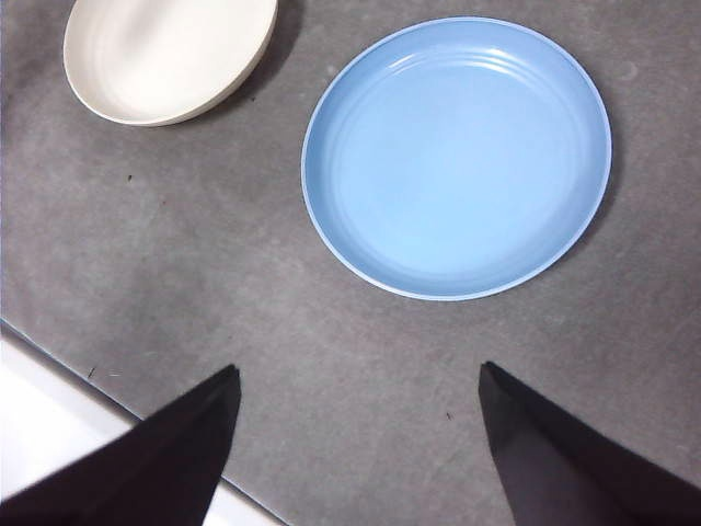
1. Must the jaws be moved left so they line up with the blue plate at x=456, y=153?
Nope.
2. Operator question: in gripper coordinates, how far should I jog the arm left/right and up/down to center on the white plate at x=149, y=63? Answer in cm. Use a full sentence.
The sideways and vertical offset from the gripper's axis to the white plate at x=149, y=63 is 18.1 cm left and 7.7 cm up.
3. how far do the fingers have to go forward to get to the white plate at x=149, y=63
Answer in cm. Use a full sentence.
The remaining forward travel before the fingers are even with the white plate at x=149, y=63 is 35.8 cm.
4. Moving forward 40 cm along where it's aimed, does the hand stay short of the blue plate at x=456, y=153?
Nope.
